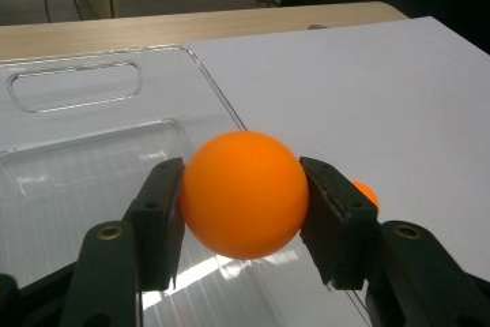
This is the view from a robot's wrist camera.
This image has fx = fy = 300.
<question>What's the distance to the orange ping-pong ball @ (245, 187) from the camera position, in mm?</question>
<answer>The depth is 70 mm.</answer>
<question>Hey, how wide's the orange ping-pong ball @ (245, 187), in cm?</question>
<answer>The orange ping-pong ball @ (245, 187): about 3.3 cm.</answer>
